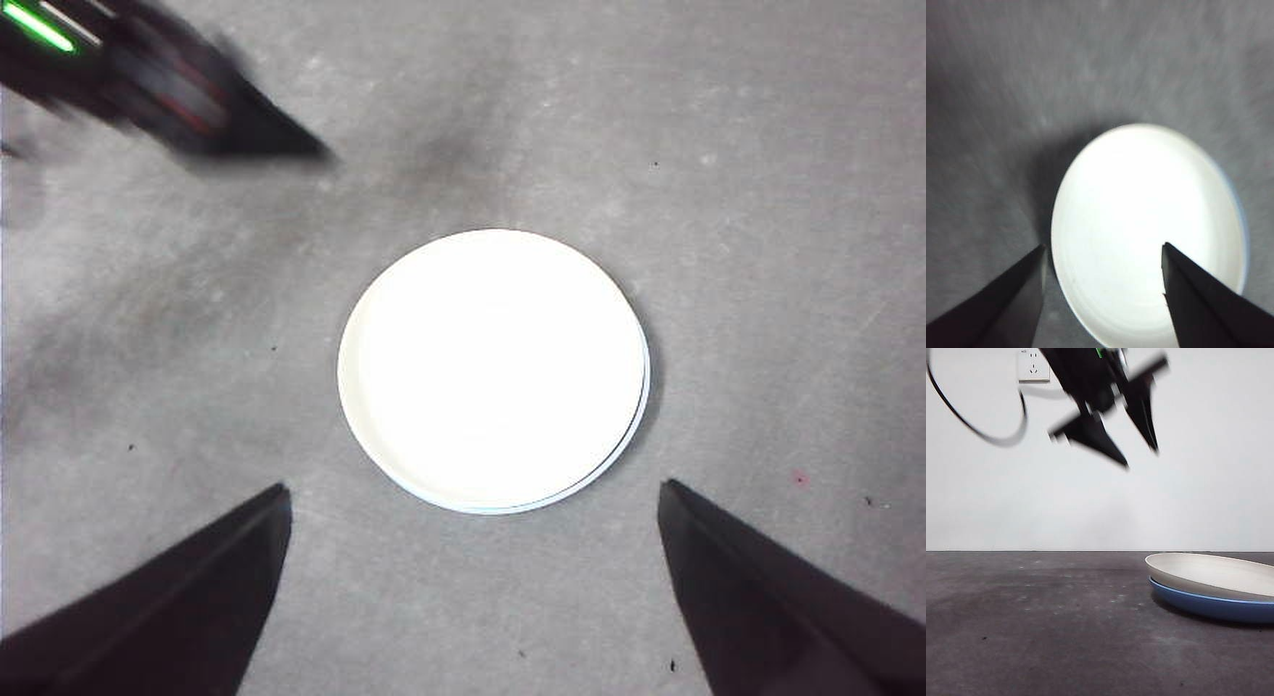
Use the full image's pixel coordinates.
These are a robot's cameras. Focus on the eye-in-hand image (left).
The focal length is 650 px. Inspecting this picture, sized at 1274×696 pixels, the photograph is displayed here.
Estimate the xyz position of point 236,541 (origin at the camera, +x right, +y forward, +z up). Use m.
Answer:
(-0.036, 0.098, -0.029)

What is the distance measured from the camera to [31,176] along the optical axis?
656 mm

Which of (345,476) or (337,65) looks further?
(337,65)

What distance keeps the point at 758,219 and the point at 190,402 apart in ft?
1.463

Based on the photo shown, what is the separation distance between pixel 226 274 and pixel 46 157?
295 mm

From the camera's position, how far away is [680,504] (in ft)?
0.358

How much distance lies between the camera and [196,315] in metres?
0.527

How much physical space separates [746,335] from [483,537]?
223mm

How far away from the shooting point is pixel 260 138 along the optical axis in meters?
0.326

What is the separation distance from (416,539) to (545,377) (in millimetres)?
137

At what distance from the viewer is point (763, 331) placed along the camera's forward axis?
447 mm

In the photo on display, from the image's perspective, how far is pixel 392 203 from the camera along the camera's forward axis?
562 millimetres

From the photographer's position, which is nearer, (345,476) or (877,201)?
(345,476)

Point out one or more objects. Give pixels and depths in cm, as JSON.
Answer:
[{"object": "white plate", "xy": [493, 369], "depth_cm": 46.0}]

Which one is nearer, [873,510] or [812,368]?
[873,510]

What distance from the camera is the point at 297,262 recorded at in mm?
541

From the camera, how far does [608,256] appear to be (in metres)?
0.500

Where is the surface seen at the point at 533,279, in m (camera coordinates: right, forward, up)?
(0.044, 0.486, 0.050)
